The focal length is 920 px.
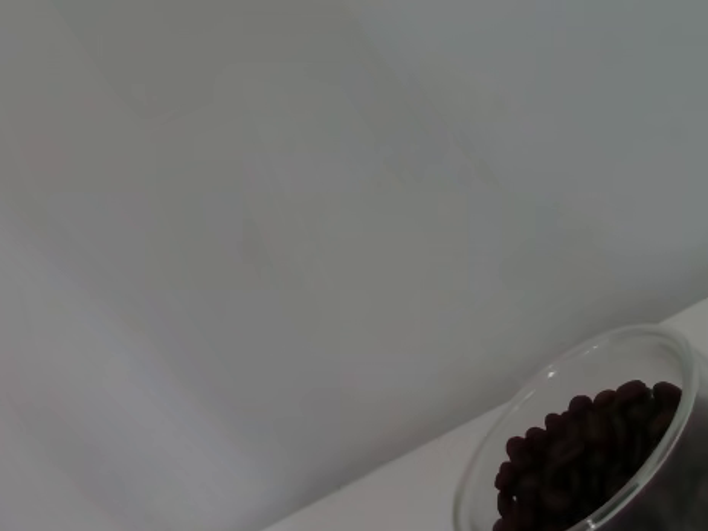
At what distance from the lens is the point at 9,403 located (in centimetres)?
61.1

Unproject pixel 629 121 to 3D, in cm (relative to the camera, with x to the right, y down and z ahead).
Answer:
(12.8, -6.7, 43.3)

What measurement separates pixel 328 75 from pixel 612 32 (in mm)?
132

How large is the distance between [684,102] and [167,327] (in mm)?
314

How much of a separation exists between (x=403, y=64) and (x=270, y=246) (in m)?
0.131

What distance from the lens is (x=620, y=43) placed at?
41.3 centimetres

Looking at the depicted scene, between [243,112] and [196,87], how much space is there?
0.026 metres

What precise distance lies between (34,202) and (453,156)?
23.6 centimetres

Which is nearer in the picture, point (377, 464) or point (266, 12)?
point (266, 12)

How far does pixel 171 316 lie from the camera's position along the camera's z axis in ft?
1.804

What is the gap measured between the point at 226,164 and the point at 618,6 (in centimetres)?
20.8

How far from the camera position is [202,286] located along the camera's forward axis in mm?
534

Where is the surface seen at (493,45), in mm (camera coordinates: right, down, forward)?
(64, -101, 424)

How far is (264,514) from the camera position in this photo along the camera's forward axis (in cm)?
63.5

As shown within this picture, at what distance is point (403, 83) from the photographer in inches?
17.46

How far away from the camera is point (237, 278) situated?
0.527 metres

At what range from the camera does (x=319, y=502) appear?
613 millimetres

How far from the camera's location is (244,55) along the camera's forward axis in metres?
0.450

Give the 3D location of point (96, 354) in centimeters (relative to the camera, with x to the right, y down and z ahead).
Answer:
(-16.0, 5.6, 57.6)
